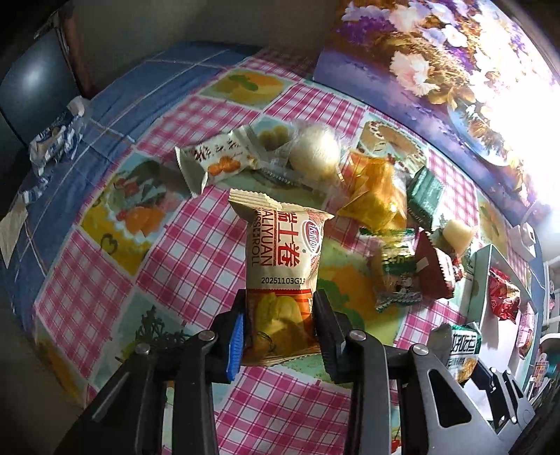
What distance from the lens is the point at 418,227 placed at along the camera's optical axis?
0.216 metres

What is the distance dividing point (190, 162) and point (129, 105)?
236 millimetres

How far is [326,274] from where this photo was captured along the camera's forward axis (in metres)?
0.185

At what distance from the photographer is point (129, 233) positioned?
0.585 feet

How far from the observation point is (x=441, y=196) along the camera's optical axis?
8.05 inches

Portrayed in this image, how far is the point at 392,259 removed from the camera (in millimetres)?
174

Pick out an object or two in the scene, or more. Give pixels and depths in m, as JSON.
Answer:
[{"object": "checked tablecloth", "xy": [196, 259], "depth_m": 0.178}]

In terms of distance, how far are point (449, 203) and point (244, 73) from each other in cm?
39.5

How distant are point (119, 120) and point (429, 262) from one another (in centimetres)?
44.8

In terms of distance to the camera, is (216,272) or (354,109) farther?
(354,109)

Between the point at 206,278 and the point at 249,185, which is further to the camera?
the point at 249,185

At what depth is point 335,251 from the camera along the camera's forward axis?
19.4 cm

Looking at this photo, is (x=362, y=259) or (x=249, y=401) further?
(x=362, y=259)

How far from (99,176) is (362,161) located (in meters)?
0.335

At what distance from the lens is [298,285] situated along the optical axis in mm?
97

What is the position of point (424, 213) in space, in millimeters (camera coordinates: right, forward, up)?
(160, 198, 30)

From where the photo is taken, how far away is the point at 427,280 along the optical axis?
0.504 feet

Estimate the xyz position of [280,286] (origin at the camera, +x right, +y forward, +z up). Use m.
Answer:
(0.001, 0.097, -0.021)
